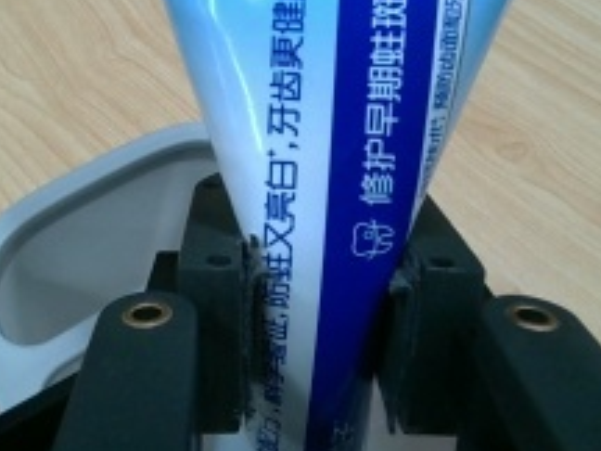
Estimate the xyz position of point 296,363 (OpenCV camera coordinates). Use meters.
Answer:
(-0.001, 0.019, 0.084)

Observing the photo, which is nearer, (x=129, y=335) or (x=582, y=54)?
(x=129, y=335)

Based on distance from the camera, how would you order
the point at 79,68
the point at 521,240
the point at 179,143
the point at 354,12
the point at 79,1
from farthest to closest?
1. the point at 79,1
2. the point at 79,68
3. the point at 521,240
4. the point at 179,143
5. the point at 354,12

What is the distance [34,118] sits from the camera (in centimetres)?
28.6

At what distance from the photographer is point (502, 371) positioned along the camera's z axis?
0.220 ft

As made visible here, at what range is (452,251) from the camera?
80 mm

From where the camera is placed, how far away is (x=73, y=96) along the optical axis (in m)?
0.294

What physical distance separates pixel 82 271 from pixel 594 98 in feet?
0.865

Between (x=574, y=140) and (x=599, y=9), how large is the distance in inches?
3.87

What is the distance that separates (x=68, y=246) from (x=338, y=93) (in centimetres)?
9.9

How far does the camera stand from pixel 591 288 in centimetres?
25.4

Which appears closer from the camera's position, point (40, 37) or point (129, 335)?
point (129, 335)

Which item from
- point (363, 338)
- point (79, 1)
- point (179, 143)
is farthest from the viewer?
point (79, 1)

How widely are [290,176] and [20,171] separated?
237 mm

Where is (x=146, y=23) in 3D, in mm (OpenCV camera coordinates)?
(-84, -110, 320)

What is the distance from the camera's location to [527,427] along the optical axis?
0.061 meters

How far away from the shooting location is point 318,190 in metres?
0.073

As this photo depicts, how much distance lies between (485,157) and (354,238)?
22.6 centimetres

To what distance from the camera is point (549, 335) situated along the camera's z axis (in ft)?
0.233

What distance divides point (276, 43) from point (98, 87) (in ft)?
0.843

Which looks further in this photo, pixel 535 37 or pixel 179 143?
pixel 535 37

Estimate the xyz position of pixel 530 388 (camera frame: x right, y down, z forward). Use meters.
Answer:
(0.023, 0.016, 0.062)

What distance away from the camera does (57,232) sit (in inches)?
5.45
